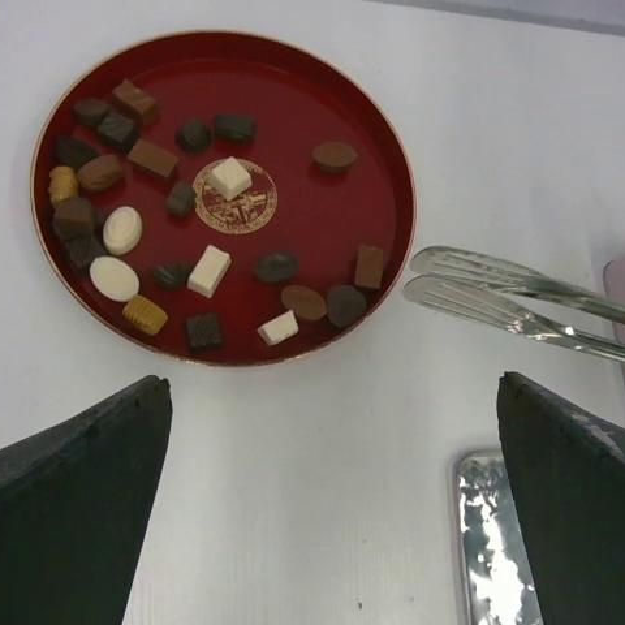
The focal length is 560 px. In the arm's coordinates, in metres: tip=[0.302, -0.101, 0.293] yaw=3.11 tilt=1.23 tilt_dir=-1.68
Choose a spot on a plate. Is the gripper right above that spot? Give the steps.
Plate: at (317, 214)
Where the gripper would land: (256, 468)
Error right in the image ~ 0.041 m
Error up in the image ~ 0.209 m
Image right, in the arm's axes = (cos(yaw), sin(yaw)) = (cos(3.11), sin(3.11)) = (-1.000, 0.032)
Image up, in the arm's axes = (-sin(yaw), cos(yaw)) = (-0.032, -1.000)
Move = error right * image right + error up * image up = 0.041 * (-1.000, 0.032) + 0.209 * (-0.032, -1.000) = (-0.048, -0.208) m
New position = tip + move = (0.302, -0.101) + (-0.048, -0.208) = (0.254, -0.309) m
Distance to move = sqrt((-0.048)**2 + (-0.208)**2) = 0.213 m
Lined up (within 0.02 m)? 0.213 >= 0.02, so no
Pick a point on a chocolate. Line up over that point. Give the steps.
Chocolate: at (275, 267)
Where the gripper would land: (256, 468)
Error right in the image ~ 0.007 m
Error up in the image ~ 0.151 m
Image right, in the arm's axes = (cos(yaw), sin(yaw)) = (cos(3.11), sin(3.11)) = (-1.000, 0.032)
Image up, in the arm's axes = (-sin(yaw), cos(yaw)) = (-0.032, -1.000)
Move = error right * image right + error up * image up = 0.007 * (-1.000, 0.032) + 0.151 * (-0.032, -1.000) = (-0.012, -0.151) m
New position = tip + move = (0.302, -0.101) + (-0.012, -0.151) = (0.290, -0.252) m
Distance to move = sqrt((-0.012)**2 + (-0.151)**2) = 0.151 m
Lined up already (within 0.02 m)? 0.151 >= 0.02, so no
